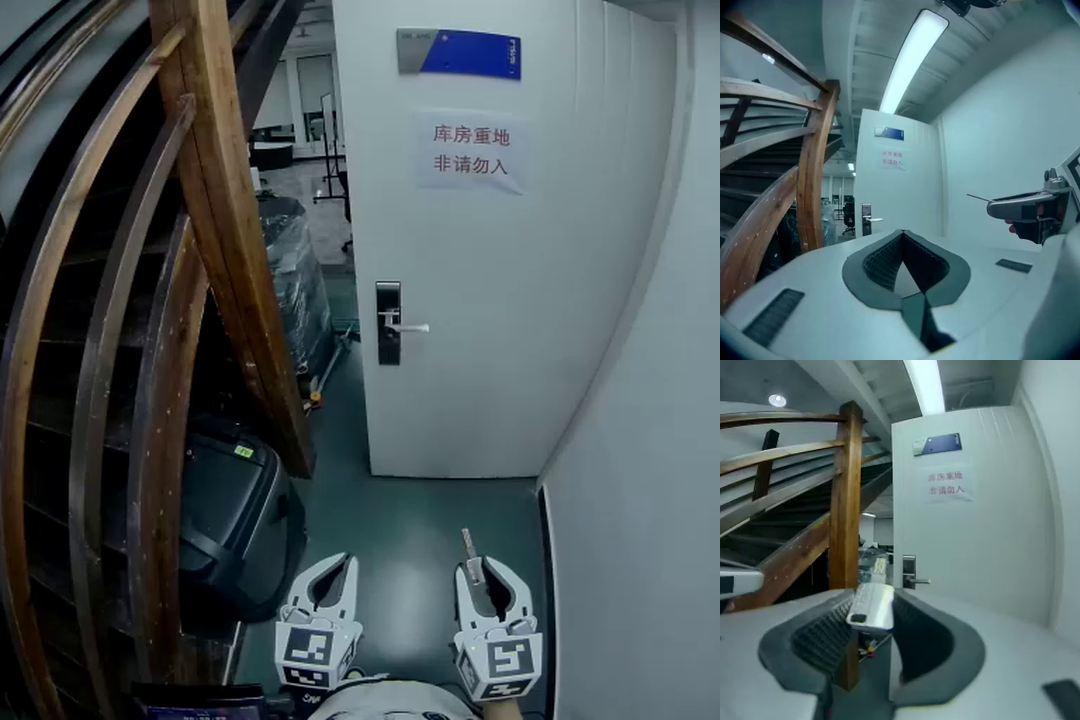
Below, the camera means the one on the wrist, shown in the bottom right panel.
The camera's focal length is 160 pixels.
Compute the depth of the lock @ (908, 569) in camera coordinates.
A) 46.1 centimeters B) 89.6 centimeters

B

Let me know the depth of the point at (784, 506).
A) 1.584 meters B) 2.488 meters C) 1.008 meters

A

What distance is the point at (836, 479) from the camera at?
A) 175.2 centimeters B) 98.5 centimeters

B

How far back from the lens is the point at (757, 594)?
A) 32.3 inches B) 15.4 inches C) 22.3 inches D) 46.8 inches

C

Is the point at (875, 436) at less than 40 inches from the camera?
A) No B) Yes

A

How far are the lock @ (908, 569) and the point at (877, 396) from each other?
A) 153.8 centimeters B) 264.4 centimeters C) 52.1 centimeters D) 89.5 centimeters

A

